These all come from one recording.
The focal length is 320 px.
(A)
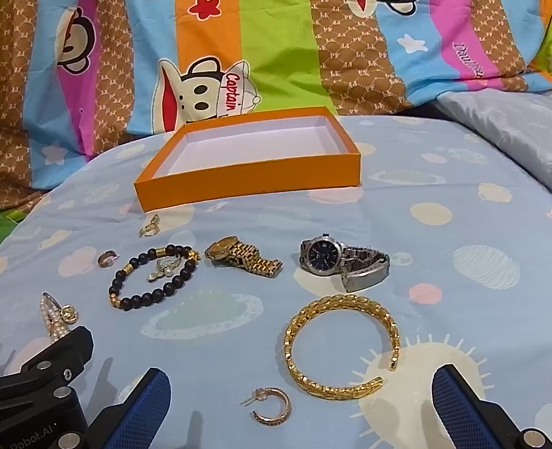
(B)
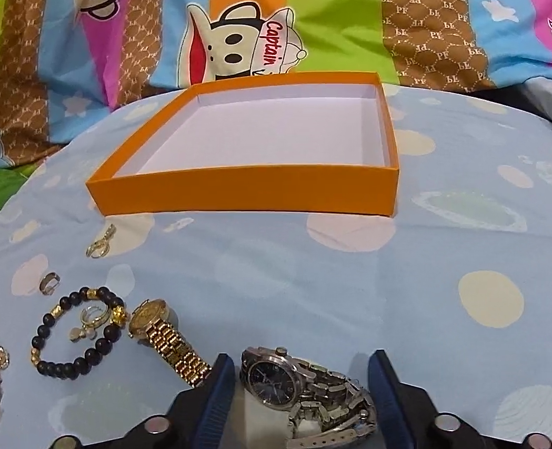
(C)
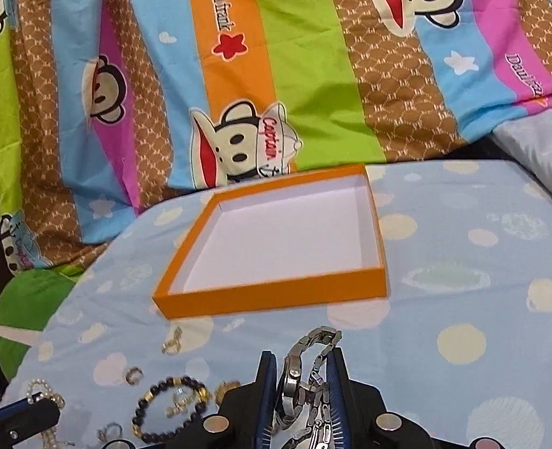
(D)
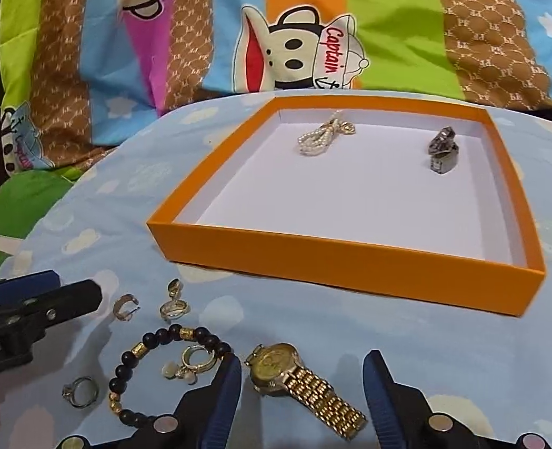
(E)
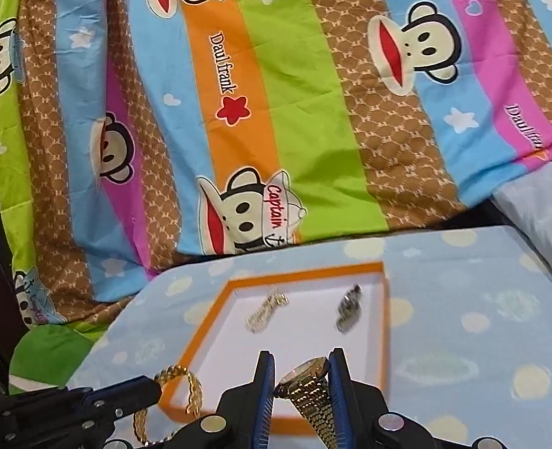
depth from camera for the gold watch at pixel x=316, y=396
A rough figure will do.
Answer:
11 cm
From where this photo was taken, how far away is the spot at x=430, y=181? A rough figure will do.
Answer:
48 cm
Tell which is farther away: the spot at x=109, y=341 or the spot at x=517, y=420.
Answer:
The spot at x=109, y=341
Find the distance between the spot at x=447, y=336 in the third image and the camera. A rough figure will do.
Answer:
19 cm
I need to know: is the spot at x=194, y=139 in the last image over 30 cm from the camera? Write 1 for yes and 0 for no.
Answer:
1
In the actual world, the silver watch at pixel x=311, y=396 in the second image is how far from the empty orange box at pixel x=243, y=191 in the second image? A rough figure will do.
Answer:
12 cm
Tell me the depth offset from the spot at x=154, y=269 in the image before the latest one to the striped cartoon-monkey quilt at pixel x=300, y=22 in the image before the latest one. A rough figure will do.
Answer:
25 cm
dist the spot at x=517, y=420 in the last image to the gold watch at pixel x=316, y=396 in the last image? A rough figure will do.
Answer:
19 cm
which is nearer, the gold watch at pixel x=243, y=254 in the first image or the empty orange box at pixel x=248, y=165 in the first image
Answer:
The gold watch
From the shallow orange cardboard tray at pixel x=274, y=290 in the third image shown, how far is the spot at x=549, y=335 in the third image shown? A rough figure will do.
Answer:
22 cm
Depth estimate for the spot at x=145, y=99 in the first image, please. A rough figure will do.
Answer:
61 cm
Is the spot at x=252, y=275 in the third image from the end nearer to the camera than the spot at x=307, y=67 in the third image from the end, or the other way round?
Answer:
The spot at x=252, y=275 in the third image from the end
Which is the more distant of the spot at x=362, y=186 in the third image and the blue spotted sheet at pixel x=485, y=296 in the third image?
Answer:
The spot at x=362, y=186 in the third image
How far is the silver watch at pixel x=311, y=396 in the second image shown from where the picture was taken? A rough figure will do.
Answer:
10 cm
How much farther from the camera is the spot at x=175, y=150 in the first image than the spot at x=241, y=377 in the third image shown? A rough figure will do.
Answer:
18 cm
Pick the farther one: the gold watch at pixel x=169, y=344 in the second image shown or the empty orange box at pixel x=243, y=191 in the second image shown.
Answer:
The empty orange box
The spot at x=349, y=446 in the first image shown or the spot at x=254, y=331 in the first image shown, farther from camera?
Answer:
The spot at x=254, y=331 in the first image shown
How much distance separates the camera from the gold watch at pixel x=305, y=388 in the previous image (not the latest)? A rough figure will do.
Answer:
11 cm
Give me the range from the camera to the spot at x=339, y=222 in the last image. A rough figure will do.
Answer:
57 cm
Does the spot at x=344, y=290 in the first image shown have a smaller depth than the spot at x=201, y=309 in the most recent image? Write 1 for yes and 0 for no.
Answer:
1
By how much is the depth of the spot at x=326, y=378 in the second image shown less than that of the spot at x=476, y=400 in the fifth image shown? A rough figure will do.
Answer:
9 cm
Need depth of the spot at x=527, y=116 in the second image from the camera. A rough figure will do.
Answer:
29 cm
